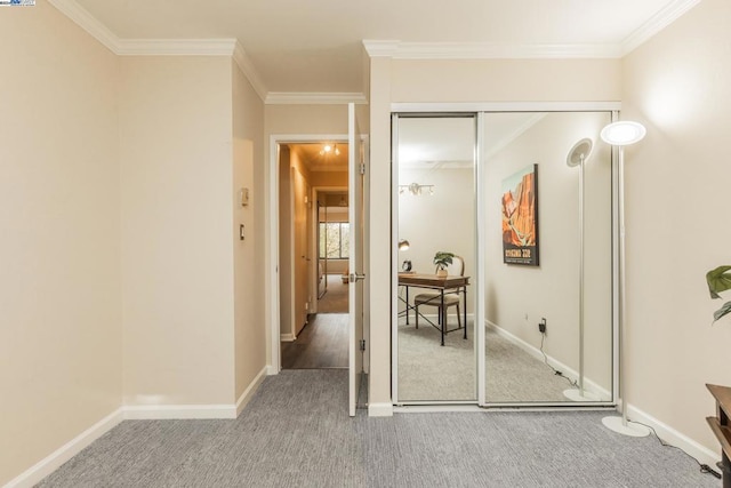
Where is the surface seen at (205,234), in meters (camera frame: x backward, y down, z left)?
(-2.42, -0.06, 1.11)

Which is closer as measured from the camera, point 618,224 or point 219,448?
point 219,448

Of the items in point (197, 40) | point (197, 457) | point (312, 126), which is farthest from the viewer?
point (312, 126)

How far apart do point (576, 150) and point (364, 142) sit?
62.8 inches

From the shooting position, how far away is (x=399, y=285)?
8.39ft

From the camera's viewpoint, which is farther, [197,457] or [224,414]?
[224,414]

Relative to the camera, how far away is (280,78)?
9.59 ft

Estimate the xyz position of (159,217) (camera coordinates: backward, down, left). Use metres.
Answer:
(-2.39, -0.18, 1.41)

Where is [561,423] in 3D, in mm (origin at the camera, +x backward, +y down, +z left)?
(-2295, 1177, -1285)

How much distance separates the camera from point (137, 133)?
2381 millimetres

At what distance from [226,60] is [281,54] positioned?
0.39 metres

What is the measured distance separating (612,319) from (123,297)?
11.1 ft

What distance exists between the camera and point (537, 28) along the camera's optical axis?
225 cm

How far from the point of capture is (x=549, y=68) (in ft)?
8.15

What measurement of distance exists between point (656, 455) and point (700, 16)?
2394mm

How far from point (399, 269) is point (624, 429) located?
1.73 meters

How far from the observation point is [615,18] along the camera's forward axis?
2135 millimetres

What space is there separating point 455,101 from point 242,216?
1765mm

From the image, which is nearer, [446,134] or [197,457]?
[197,457]

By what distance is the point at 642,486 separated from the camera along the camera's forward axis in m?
1.70

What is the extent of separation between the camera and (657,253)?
2.15 metres

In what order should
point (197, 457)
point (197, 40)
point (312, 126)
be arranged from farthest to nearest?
point (312, 126) → point (197, 40) → point (197, 457)

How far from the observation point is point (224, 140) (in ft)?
7.92
